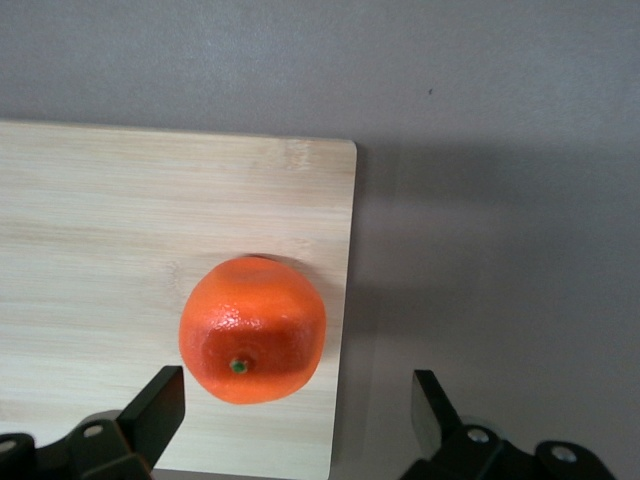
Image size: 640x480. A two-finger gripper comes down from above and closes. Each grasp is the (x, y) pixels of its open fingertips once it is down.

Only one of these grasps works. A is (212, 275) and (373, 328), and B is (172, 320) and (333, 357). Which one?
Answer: B

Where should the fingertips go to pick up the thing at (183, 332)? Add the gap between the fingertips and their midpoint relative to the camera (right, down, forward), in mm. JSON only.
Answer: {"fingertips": [[175, 298], [334, 351]], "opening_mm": 90, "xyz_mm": [-36, 44, 208]}

